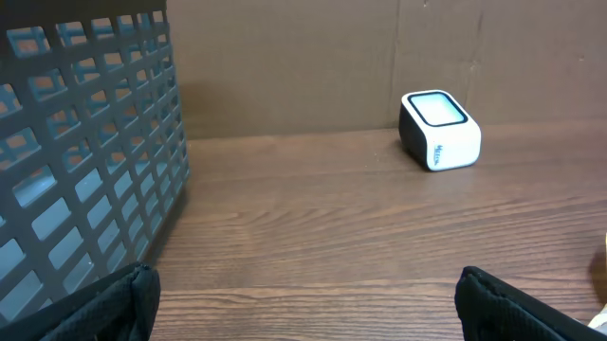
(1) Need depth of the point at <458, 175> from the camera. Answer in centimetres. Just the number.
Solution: 45.3
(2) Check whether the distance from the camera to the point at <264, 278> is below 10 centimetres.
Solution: No
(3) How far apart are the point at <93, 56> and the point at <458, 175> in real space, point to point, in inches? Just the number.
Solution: 17.8
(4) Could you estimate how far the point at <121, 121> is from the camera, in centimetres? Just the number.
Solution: 24.0
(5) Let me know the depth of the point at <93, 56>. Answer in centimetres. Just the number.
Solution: 21.0
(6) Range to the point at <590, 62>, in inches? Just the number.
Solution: 21.8
